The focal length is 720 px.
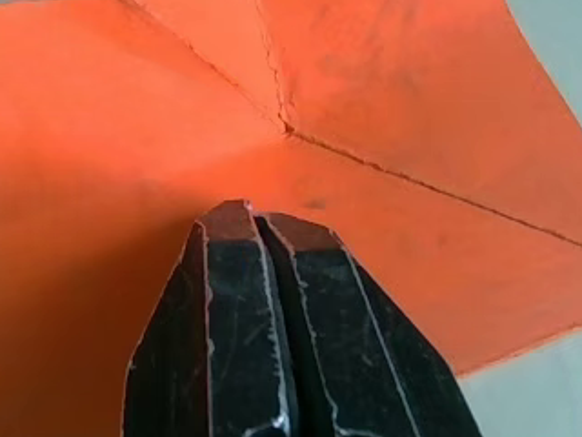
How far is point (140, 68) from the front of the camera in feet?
0.38

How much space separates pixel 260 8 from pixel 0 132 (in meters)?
0.05

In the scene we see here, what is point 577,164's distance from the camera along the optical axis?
124 mm

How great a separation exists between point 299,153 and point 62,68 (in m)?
0.04

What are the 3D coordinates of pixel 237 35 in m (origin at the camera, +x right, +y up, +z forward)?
(-0.010, 0.032, 0.125)

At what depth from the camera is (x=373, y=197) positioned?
0.12 metres

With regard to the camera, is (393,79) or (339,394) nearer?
(339,394)

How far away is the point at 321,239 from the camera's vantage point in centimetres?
8.6

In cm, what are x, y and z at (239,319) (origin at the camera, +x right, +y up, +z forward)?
(-0.5, -0.9, 6.8)

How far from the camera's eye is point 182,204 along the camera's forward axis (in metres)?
0.11

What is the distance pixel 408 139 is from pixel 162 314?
0.06 m

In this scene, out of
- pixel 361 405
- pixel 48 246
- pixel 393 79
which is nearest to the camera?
pixel 361 405

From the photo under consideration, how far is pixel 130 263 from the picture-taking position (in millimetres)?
99

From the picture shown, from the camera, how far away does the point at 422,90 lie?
0.415ft

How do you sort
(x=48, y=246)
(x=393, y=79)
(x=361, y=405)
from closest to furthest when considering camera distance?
(x=361, y=405)
(x=48, y=246)
(x=393, y=79)

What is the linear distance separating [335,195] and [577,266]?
0.123 ft

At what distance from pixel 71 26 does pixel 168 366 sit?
7.0 centimetres

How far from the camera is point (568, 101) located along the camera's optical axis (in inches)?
5.18

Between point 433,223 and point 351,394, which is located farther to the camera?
point 433,223

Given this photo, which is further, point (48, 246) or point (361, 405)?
point (48, 246)

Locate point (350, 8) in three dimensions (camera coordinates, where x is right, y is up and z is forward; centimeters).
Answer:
(1.1, 3.8, 12.9)

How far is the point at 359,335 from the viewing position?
0.229 feet
